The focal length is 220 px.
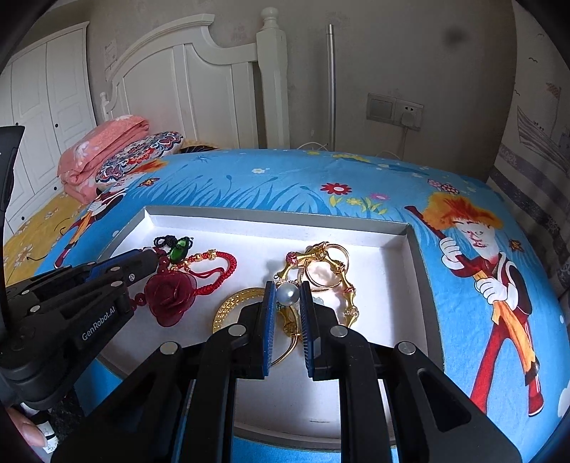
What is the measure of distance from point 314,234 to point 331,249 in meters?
0.026

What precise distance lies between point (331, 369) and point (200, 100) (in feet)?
3.172

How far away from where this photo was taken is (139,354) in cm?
12.4

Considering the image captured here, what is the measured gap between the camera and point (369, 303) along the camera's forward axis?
0.503 ft

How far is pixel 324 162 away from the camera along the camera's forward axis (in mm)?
344

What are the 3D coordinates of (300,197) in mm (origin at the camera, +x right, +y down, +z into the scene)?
(17, -48, 273)

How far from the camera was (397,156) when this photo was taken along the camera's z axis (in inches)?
24.05

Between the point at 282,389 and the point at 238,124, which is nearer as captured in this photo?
the point at 282,389

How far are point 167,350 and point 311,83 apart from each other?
750 millimetres

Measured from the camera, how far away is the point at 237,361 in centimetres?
6.6

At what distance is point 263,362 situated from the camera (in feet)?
0.218

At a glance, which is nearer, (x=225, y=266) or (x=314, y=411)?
(x=314, y=411)

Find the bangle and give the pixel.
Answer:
[235,303]

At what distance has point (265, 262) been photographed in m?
0.188

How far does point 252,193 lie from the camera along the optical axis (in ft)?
0.941

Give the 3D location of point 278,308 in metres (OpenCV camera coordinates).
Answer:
(-0.006, 0.051, 0.148)

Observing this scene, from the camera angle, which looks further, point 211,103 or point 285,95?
point 211,103
